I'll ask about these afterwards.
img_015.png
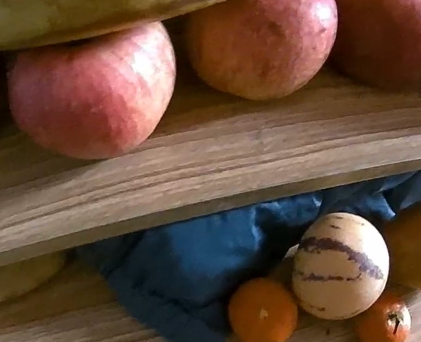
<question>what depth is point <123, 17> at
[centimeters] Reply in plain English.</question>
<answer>From the lens, point <123, 17> is about 10.7cm away.</answer>
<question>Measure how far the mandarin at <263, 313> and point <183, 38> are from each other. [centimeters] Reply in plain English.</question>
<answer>The mandarin at <263, 313> and point <183, 38> sit about 12.4cm from each other.</answer>
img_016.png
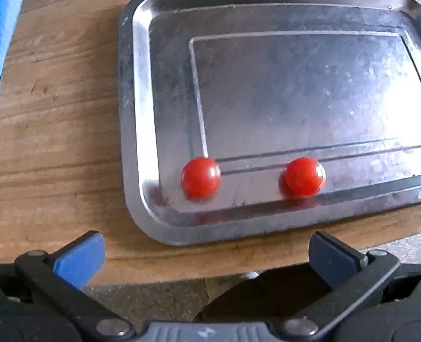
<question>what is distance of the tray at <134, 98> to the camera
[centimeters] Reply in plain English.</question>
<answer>The tray at <134, 98> sits 22.9cm from the camera.</answer>
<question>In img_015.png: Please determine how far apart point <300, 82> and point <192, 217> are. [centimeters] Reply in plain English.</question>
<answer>From point <300, 82> to point <192, 217> it is 7.2cm.</answer>
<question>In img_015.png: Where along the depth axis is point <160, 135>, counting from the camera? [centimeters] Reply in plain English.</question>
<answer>The camera sees point <160, 135> at a depth of 16.9cm.</answer>
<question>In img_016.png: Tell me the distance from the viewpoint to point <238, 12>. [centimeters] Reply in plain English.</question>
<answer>The range from the camera to point <238, 12> is 25.8cm.</answer>
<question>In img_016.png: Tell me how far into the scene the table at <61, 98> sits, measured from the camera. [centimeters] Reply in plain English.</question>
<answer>From the look of it, the table at <61, 98> is 24.2cm from the camera.</answer>
